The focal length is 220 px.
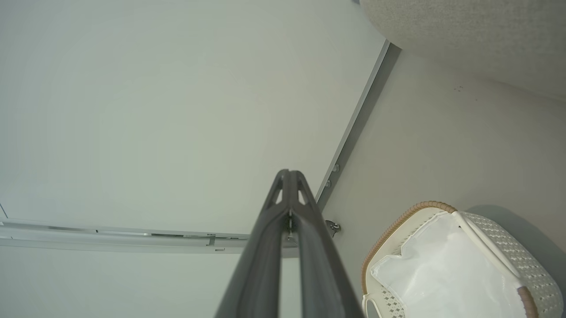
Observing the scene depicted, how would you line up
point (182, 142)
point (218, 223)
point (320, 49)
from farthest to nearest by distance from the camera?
point (218, 223), point (182, 142), point (320, 49)

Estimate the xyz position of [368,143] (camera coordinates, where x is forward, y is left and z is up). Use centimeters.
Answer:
(77.6, -30.9, 5.0)

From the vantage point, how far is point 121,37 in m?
0.544

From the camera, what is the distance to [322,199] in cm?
103.3

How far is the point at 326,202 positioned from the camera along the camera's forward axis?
1.003 m

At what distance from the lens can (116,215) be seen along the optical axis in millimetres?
832

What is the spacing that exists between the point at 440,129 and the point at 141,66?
799mm

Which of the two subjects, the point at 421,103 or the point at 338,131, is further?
the point at 338,131

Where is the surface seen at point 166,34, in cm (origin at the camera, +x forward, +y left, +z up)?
(55.9, 30.6, 32.5)

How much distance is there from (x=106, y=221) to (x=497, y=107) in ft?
4.119

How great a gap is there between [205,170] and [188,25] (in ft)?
1.505

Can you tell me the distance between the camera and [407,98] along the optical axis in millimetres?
635

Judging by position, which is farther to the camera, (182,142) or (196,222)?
(196,222)

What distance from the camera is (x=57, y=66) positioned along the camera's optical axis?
543 millimetres

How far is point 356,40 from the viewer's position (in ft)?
2.071

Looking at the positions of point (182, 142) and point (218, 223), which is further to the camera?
point (218, 223)

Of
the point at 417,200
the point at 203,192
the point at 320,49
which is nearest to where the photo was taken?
the point at 417,200

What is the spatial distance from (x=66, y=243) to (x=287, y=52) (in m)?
0.967

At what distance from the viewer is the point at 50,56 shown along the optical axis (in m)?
0.529

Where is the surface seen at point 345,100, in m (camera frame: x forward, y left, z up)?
(0.726, -0.210, 0.193)

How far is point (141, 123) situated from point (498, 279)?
0.899 metres

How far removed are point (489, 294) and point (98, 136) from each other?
1.005 metres

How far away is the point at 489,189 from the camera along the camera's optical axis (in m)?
0.406
